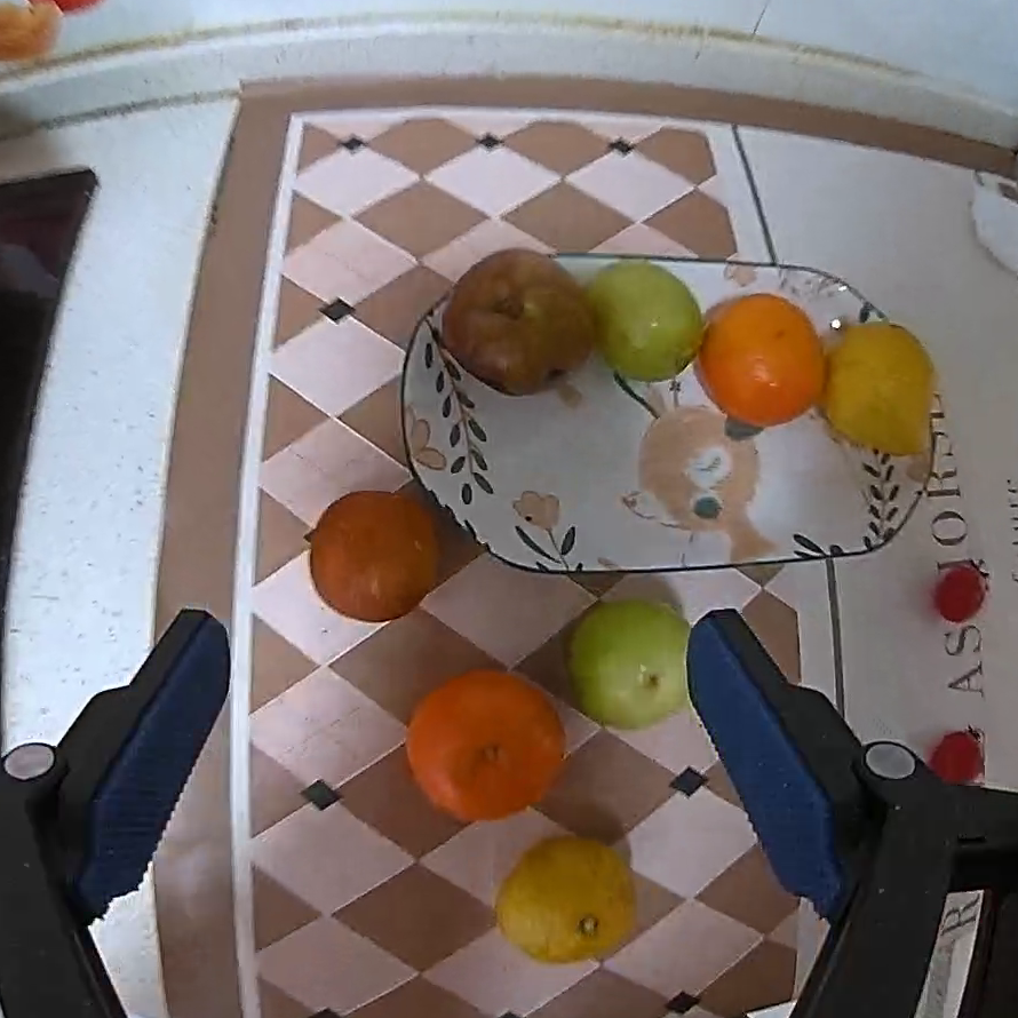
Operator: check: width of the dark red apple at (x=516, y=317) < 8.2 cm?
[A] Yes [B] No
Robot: [A]
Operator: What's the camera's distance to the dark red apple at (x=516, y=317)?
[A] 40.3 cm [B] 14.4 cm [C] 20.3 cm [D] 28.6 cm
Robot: [D]
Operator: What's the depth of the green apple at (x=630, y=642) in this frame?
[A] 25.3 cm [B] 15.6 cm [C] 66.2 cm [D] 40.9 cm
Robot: [A]
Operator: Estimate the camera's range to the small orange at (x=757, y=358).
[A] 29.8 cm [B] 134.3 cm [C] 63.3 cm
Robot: [A]
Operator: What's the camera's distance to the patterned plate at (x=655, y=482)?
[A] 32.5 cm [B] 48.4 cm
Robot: [A]
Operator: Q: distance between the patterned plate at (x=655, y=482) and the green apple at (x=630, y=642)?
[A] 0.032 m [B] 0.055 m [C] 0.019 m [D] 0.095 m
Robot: [D]
